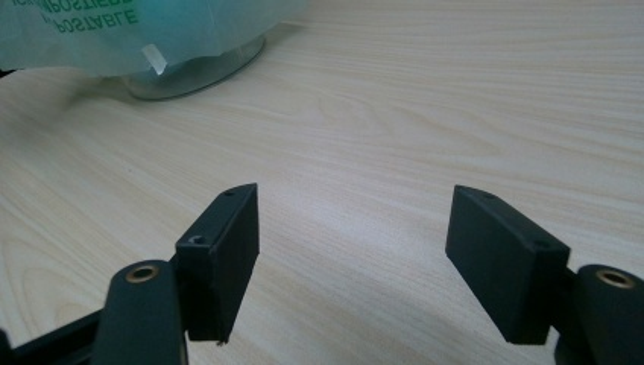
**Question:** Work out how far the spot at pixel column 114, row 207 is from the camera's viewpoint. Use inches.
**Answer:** 7.7 in

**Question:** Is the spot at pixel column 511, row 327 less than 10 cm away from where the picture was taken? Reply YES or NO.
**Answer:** YES

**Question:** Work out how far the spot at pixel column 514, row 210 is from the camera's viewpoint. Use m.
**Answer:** 0.080 m

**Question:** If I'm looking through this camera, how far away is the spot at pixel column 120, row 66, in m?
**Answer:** 0.241 m

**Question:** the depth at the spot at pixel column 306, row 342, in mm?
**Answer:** 118 mm

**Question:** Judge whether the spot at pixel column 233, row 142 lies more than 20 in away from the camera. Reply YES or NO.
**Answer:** NO

